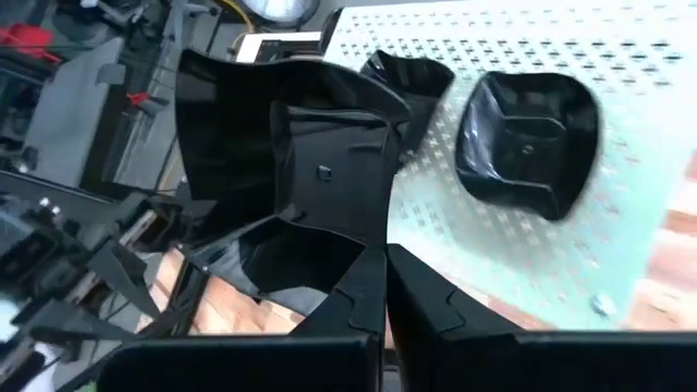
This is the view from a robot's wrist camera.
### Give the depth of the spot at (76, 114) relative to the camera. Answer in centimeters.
90.2 centimeters.

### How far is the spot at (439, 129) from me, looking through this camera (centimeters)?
28.6 centimeters.

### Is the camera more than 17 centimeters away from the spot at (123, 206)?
Yep.

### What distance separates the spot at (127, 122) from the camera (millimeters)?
3160 millimeters.

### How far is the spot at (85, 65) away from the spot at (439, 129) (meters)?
1.091 meters.

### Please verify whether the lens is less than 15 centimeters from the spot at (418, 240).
Nope.

